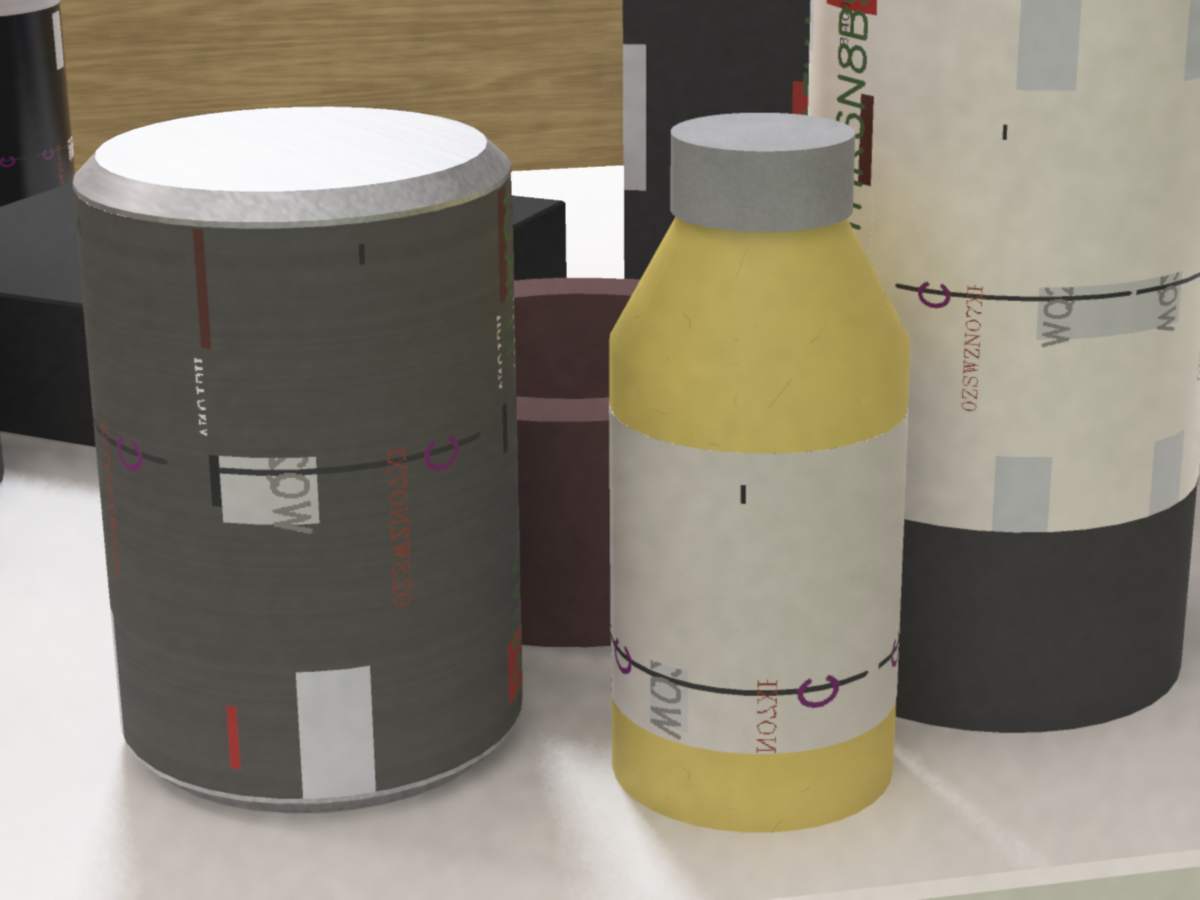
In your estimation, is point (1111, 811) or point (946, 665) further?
point (946, 665)

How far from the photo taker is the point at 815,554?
0.369 meters

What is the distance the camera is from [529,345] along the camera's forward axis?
52.5cm

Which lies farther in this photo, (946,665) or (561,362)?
(561,362)

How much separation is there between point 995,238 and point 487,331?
88mm

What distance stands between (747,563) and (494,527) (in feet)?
0.161

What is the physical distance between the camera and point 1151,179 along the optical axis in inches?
15.24

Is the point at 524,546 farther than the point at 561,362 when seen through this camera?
No

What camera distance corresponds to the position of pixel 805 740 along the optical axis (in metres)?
0.380

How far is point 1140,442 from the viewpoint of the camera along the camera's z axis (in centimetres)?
40.5

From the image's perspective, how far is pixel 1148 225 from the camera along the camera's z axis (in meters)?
0.390

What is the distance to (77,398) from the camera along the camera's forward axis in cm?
56.5

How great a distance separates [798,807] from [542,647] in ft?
0.286

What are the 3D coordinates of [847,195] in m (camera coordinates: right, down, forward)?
(0.040, -0.041, 0.366)

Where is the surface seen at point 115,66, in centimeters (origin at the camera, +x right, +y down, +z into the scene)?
(-23.4, -18.5, 109.3)

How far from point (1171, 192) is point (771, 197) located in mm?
79

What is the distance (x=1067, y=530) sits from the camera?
0.405 m
